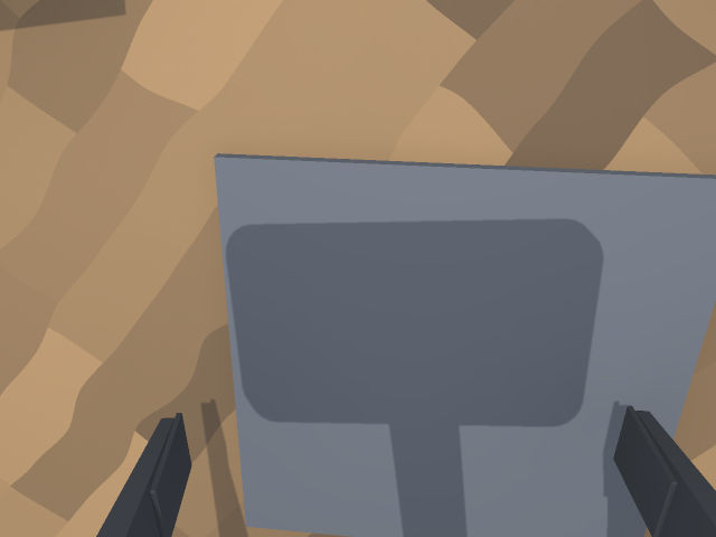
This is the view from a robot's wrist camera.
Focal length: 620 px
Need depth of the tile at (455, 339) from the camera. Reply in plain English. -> 12.5 cm from the camera.
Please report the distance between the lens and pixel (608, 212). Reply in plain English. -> I'd estimate 11.0 cm.
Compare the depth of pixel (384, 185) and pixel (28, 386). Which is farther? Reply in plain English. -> Pixel (28, 386), I'd say.
